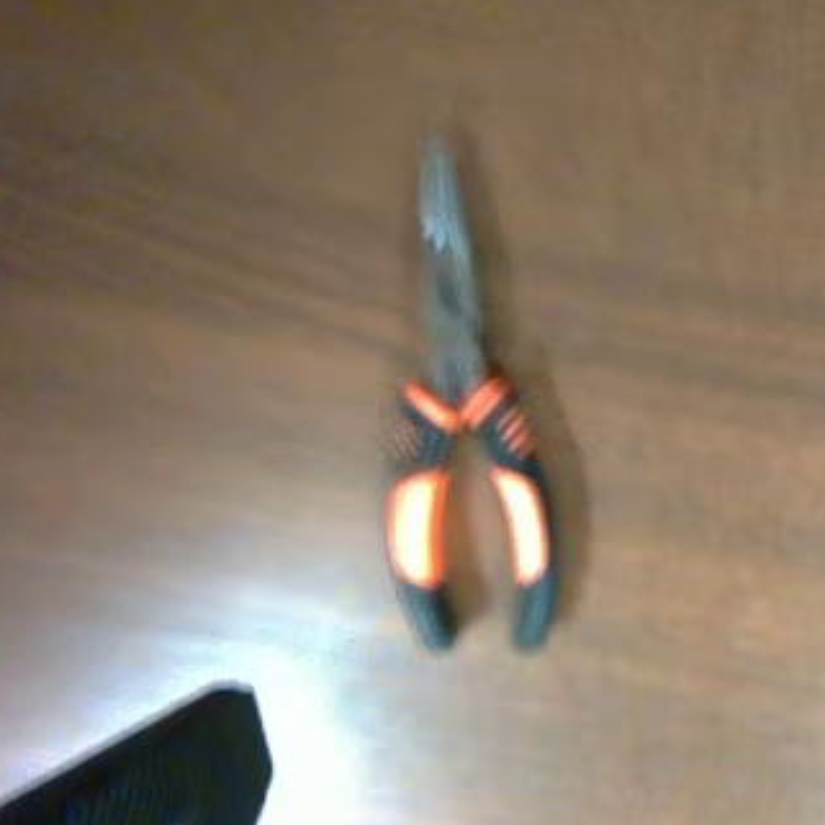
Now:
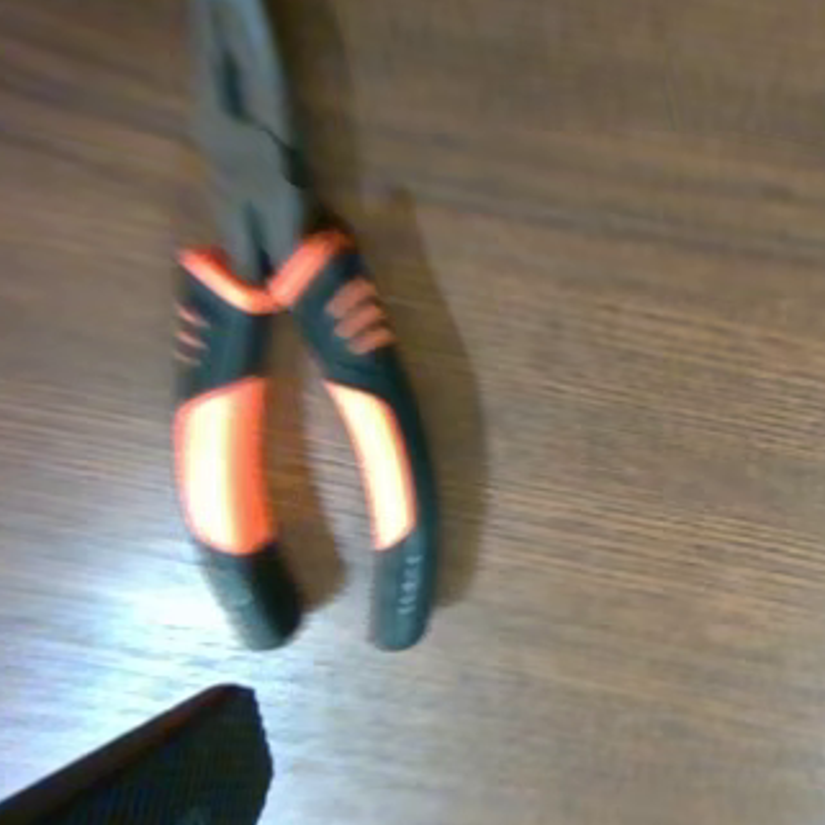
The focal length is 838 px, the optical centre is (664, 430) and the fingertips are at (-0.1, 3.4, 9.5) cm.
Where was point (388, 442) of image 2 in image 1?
[532, 512]
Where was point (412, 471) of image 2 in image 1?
[547, 531]
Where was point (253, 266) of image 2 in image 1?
[450, 398]
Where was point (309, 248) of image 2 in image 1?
[487, 386]
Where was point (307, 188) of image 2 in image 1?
[487, 350]
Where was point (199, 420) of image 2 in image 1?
[407, 496]
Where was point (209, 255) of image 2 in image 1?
[421, 391]
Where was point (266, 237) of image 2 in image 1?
[459, 380]
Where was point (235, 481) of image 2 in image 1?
[429, 538]
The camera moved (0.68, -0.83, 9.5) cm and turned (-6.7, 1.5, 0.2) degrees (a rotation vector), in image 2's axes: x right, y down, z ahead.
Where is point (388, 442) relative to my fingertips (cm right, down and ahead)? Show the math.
Match in image 1: (532, 512)
Lens distortion: small
Corrected for the turn = (532, 512) rotated by (6.7, -1.5, -0.2) degrees = (510, 414)
Parallax in x = 510 - 388 = 122 px
Pixels from centre = 510 - 664 = -154 px
Depth = (focal length * move right - pixels from centre * move ahead) / parallax = (838 * 0.68 - (-154) * 9.5) / 122 = (569.84 - (-1463)) / 122 = 2032.84 / 122 = 16.7 cm
Right of the camera = (x - centre x) * depth / focal length = (388 - 664) * 16.7 / 838 = -5.5 cm
Down from the camera = (y - centre y) * depth / focal length = (442 - 430) * 16.7 / 838 = 0.2 cm
From the fingertips = (right, down, depth) - fingertips = (-5.5, 0.2, 16.7) - (-0.1, 3.4, 9.5) = (-5.4, -3.2, 7.2) cm
Between the fingers? no
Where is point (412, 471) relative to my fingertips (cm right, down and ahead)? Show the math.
Match in image 1: (547, 531)
Lens distortion: small
Corrected for the turn = (547, 531) rotated by (6.7, -1.5, -0.2) degrees = (526, 433)
Parallax in x = 526 - 412 = 114 px
Pixels from centre = 526 - 664 = -138 px
Depth = (focal length * move right - pixels from centre * move ahead) / parallax = (838 * 0.68 - (-138) * 9.5) / 114 = (569.84 - (-1311)) / 114 = 1880.84 / 114 = 16.5 cm
Right of the camera = (x - centre x) * depth / focal length = (412 - 664) * 16.5 / 838 = -5.0 cm
Down from the camera = (y - centre y) * depth / focal length = (471 - 430) * 16.5 / 838 = 0.8 cm
From the fingertips = (right, down, depth) - fingertips = (-5.0, 0.8, 16.5) - (-0.1, 3.4, 9.5) = (-4.9, -2.6, 7.0) cm
Between the fingers? no
